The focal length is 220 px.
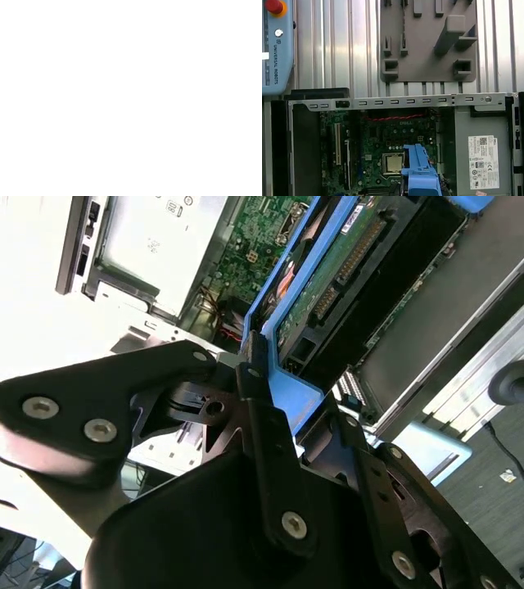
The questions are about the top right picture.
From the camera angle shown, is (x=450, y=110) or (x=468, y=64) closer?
(x=450, y=110)

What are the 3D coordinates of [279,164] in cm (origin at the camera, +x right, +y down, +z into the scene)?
(-15.8, 9.3, 30.1)

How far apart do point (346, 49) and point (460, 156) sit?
32.8cm

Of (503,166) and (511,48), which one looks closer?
(503,166)

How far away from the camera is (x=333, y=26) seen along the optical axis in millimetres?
487

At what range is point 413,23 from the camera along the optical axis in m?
0.468

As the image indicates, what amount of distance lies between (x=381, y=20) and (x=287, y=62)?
21.1 centimetres

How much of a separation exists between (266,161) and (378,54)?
340mm

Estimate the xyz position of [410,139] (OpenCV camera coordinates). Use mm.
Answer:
(36, 87, 443)

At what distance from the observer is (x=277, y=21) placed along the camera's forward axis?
44.8 centimetres

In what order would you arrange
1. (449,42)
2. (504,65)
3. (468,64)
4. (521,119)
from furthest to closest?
(504,65)
(468,64)
(449,42)
(521,119)

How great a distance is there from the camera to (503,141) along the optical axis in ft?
0.976

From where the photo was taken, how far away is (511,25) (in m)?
0.467

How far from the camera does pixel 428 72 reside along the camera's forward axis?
462 mm

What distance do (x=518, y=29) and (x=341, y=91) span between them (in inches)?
16.00

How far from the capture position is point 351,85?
0.473m

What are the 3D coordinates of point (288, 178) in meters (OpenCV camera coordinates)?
(-0.146, 0.112, 0.301)

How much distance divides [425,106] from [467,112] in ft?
0.213

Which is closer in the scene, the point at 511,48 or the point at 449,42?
the point at 449,42

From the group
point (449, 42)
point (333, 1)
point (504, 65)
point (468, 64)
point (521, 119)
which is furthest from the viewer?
point (333, 1)

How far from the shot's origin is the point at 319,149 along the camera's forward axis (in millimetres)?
445

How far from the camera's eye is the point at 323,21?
19.25 inches

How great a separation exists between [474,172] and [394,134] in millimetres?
190
